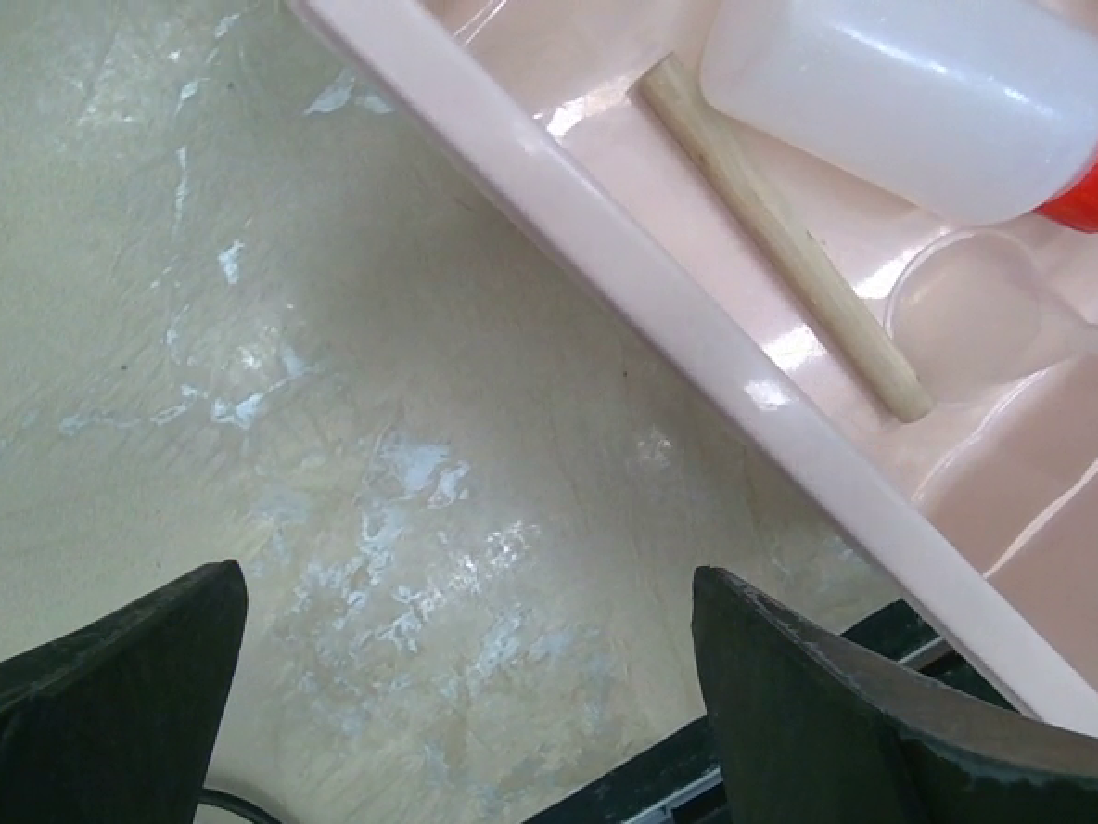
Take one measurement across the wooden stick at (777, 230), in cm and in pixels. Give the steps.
True size ≈ 15.4 cm
Endpoints: (654, 68), (919, 416)
Size in the image = sqrt((919 - 654)^2 + (416 - 68)^2) = 437 px
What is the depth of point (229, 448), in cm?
27.0
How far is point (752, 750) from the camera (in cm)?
11.1
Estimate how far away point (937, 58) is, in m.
0.21
